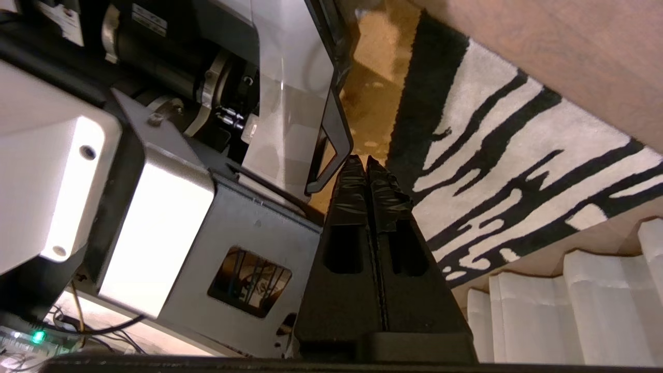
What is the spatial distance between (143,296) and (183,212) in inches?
4.15

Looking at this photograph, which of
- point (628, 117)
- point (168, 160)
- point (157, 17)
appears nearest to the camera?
point (168, 160)

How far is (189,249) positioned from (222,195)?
0.059 m

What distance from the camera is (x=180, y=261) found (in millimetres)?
266

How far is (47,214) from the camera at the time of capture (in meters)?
0.242

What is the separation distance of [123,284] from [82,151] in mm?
122

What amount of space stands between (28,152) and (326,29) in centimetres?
28.1

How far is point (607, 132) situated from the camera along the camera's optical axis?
0.566 m

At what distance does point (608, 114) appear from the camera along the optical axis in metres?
0.553

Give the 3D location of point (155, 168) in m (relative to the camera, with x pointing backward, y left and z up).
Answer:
(-0.224, 0.120, 0.013)

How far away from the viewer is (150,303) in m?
0.291

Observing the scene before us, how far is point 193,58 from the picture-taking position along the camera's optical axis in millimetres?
412

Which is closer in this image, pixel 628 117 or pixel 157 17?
pixel 157 17

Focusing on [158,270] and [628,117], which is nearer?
[158,270]

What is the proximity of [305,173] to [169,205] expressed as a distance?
263mm

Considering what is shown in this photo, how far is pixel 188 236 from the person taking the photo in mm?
253

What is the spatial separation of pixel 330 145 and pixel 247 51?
16.9 cm

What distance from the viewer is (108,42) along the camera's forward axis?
0.414m

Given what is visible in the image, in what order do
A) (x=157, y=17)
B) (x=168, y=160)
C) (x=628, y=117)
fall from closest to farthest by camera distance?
(x=168, y=160)
(x=157, y=17)
(x=628, y=117)

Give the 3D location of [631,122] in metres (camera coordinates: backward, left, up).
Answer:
(-0.554, -0.499, 0.109)

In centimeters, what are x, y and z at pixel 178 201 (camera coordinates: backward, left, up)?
(-23.7, 11.0, -1.0)

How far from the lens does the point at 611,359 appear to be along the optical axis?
2.139ft
